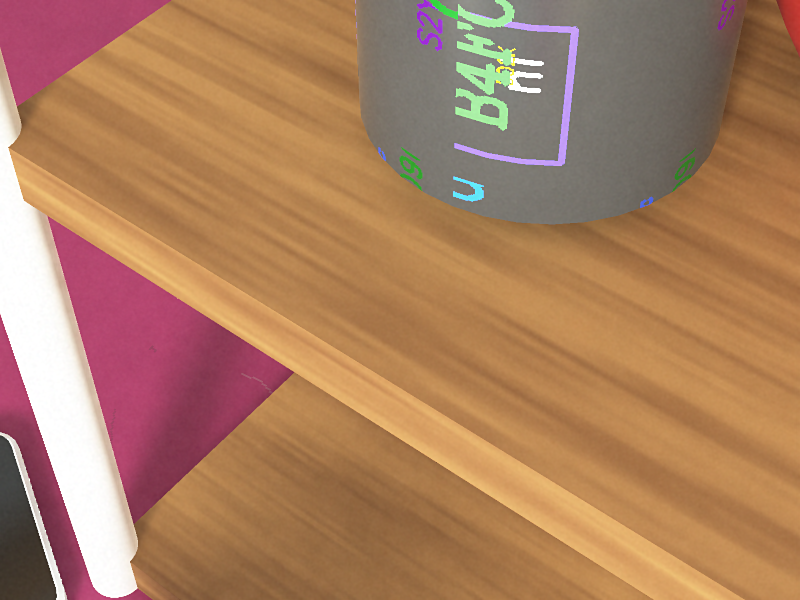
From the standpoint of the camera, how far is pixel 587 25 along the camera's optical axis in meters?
0.229

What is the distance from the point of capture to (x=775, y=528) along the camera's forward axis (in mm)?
226

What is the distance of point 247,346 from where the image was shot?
0.483 meters

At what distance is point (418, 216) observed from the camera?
27.3 centimetres

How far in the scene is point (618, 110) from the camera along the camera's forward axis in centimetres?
24.4

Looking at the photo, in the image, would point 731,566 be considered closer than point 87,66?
Yes

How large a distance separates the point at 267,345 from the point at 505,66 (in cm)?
7.2

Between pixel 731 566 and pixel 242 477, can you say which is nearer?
pixel 731 566

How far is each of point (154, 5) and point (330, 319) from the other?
0.391 metres

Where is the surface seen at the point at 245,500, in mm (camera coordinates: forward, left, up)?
(423, 47, -61)

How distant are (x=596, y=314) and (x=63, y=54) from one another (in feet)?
1.288

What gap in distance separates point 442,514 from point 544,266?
0.171 meters

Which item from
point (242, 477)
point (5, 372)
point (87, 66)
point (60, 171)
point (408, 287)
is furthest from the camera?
point (5, 372)

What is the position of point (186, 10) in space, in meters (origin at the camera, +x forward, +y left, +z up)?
(0.318, 0.048, 0.066)

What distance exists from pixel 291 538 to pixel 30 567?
3.08 inches

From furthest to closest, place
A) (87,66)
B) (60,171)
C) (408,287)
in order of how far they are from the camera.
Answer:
(87,66) > (60,171) > (408,287)

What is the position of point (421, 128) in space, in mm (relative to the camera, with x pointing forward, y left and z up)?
(258, -4, 32)

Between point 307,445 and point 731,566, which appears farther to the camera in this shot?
point 307,445

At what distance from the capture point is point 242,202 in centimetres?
27.6

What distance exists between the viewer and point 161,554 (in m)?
0.411

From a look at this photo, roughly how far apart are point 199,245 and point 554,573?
0.601ft

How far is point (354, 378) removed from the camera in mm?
254

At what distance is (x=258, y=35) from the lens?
31.1 cm
